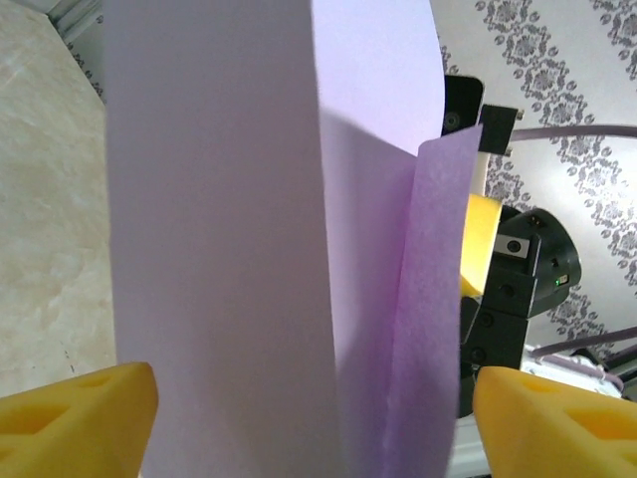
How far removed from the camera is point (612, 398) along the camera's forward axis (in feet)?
0.240

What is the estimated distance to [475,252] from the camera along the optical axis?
0.394ft

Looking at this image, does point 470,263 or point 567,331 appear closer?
point 470,263

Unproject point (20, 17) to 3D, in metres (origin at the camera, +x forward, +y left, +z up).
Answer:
(0.560, 0.420, 0.324)

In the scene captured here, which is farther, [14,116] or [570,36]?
[570,36]

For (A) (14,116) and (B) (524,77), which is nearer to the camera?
(A) (14,116)

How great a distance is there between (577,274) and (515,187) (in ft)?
1.487

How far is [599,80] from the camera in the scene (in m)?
0.595

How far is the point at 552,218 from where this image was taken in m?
0.245

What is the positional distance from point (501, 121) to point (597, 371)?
1.120 feet

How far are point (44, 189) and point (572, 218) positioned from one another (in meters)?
0.758

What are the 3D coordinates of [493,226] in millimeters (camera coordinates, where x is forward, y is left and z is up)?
(124, -58, 5)

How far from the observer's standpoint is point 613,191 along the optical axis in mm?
624

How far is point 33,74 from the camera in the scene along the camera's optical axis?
0.516 metres

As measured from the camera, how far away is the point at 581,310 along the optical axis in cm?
67.4

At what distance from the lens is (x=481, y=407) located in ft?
0.300

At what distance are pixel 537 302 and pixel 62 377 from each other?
0.380 m

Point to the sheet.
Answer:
(220, 250)
